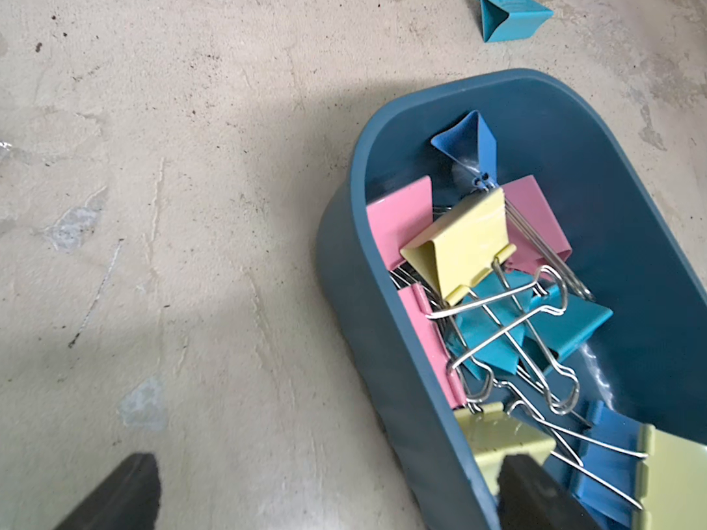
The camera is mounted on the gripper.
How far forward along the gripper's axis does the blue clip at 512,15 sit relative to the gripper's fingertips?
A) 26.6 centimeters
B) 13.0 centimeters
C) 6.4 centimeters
A) 26.6 centimeters
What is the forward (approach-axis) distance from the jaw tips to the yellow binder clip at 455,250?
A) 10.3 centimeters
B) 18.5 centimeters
A) 10.3 centimeters
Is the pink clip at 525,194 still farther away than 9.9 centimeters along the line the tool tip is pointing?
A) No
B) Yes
B) Yes
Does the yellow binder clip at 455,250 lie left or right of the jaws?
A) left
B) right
B) right
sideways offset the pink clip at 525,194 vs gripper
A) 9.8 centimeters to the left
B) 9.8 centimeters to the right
B) 9.8 centimeters to the right
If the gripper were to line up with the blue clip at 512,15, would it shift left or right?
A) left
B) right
B) right
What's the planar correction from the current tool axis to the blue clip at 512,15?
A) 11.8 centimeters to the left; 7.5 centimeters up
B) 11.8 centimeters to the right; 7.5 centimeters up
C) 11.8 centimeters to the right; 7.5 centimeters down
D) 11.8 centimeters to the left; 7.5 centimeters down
B) 11.8 centimeters to the right; 7.5 centimeters up
